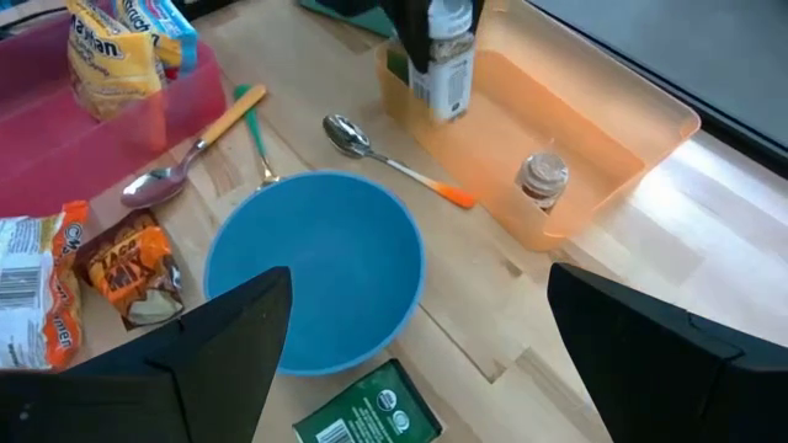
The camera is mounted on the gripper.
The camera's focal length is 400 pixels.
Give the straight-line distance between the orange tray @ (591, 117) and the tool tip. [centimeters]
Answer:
40.3
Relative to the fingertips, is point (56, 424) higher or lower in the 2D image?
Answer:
Lower.
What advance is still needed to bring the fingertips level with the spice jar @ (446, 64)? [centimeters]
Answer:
24.9
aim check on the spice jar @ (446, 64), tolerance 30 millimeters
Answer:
No.
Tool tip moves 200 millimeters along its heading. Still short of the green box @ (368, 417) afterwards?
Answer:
No.
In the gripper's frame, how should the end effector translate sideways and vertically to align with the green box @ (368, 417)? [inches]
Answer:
left 1.0 and down 6.2
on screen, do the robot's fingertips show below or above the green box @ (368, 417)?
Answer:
Above.
